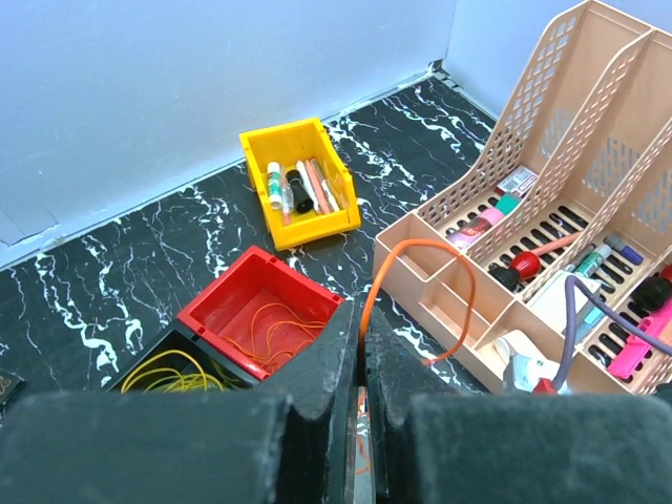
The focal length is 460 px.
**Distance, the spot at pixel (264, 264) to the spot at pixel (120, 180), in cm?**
28.4 cm

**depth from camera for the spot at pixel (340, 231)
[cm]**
61.9 cm

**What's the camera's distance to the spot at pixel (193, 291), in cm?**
59.8 cm

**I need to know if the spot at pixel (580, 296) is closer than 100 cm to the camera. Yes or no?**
yes

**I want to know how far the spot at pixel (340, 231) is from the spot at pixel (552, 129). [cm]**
33.5 cm

